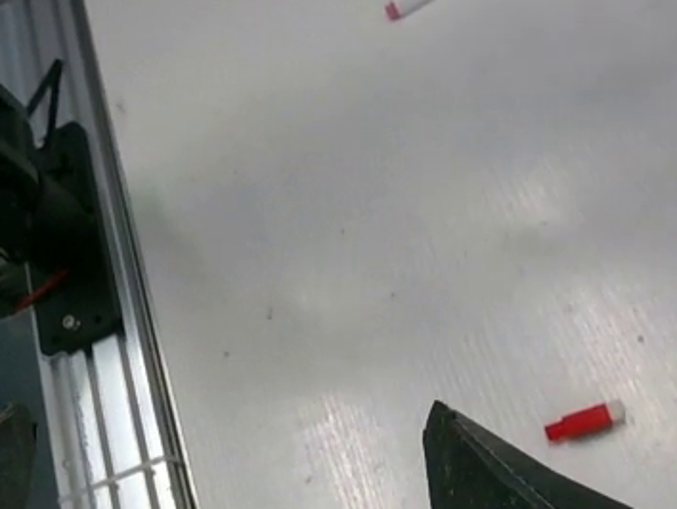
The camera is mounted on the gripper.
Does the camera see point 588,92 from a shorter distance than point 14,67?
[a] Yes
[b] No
a
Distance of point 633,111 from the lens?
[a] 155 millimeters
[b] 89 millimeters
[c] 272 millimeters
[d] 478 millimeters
d
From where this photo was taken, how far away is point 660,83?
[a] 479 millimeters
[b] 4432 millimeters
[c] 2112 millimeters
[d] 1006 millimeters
a
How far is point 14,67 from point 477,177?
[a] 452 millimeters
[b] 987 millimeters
a
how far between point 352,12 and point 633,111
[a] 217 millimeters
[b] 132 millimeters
a
